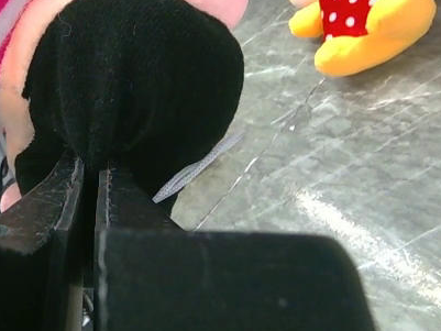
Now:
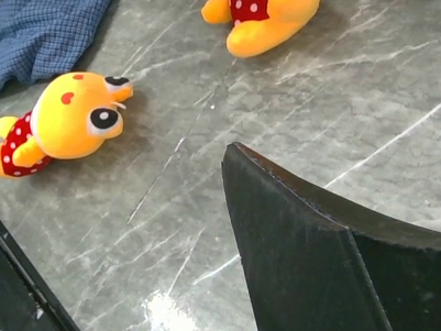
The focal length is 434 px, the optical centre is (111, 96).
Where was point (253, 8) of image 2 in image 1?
[349, 22]
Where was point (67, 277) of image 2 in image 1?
hidden
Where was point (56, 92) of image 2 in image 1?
hidden
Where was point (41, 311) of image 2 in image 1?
[87, 319]
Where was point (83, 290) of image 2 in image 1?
hidden
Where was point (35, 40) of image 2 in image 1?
hidden
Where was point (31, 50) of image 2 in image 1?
hidden
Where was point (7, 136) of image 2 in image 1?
hidden
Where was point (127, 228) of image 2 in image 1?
hidden
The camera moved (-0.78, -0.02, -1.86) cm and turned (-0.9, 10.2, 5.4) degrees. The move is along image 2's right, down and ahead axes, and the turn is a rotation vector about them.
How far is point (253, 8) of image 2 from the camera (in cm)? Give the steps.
Same point in image 1: (349, 22)
Lens distortion: small
With the camera's turn undone = (349, 22) rotated by (0.9, -10.2, -5.4) degrees = (250, 4)
Shift in y = 4 - 8 = -4 px, too small to triangulate
Estimated depth ≈ 41.8 cm
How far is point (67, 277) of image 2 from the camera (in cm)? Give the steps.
Same point in image 1: hidden, so can't triangulate
Estimated depth ≈ 45.4 cm
